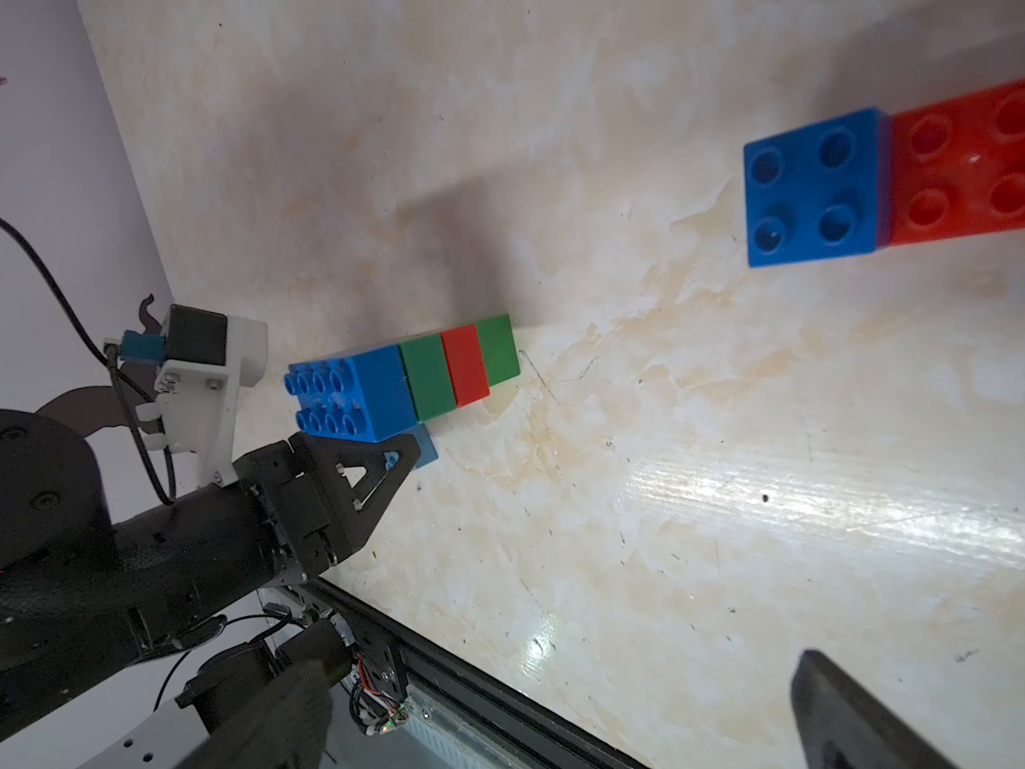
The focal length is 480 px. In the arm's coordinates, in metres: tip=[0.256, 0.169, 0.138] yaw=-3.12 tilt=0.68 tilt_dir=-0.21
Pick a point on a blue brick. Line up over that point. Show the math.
Blue brick: at (815, 171)
Where the gripper would land: (768, 463)
Offset right in the picture ≈ 0.012 m
Offset up in the picture ≈ 0.095 m
Picture right, in the arm's axes = (cos(yaw), sin(yaw)) = (cos(-3.12), sin(-3.12)) = (-1.000, -0.022)
Picture up, in the arm's axes = (-sin(yaw), cos(yaw)) = (0.022, -1.000)
Move = offset right · picture right + offset up · picture up = 0.012 · (-1.000, -0.022) + 0.095 · (0.022, -1.000) = (-0.010, -0.095) m
Goal = tip + move = (0.256, 0.169) + (-0.010, -0.095) = (0.246, 0.074) m
Length of the move = √((-0.010)² + (-0.095)²) = 0.096 m
Lined up before the move (within 0.02 m)? 0.096 ≥ 0.02, so no
